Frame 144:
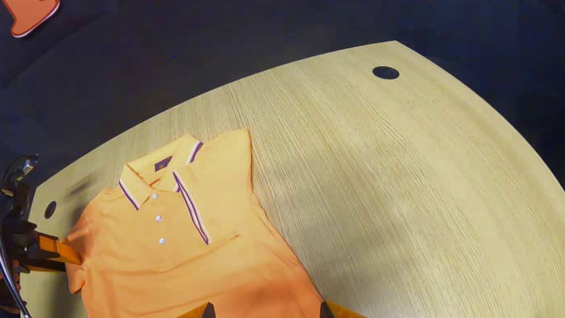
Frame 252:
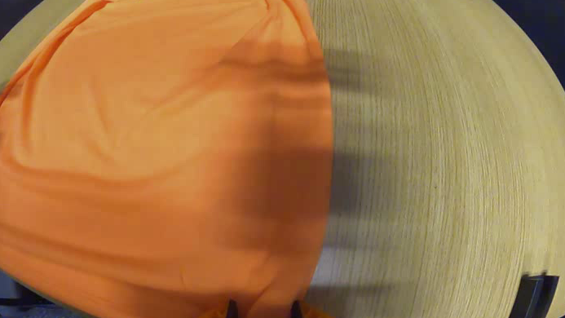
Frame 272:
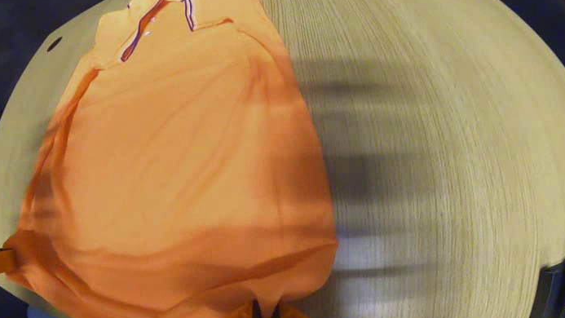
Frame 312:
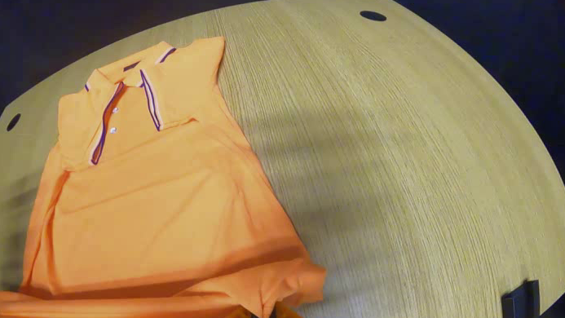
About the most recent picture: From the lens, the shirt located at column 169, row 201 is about 0.236 m away.
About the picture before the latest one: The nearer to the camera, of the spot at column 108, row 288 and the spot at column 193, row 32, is the spot at column 108, row 288.
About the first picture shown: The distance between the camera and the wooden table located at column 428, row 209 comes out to 0.280 m.
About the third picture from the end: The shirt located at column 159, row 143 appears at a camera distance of 0.150 m.
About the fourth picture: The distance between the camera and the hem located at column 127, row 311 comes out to 0.138 m.
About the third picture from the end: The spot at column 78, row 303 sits 0.114 m from the camera.
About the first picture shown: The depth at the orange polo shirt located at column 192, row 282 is 0.274 m.
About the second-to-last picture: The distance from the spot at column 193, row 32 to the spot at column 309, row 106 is 0.187 m.
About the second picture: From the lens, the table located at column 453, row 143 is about 0.157 m away.
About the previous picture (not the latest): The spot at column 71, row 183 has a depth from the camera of 0.211 m.
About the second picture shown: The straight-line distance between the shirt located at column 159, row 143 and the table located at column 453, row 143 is 0.197 m.
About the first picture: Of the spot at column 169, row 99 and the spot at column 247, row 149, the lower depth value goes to the spot at column 247, row 149.
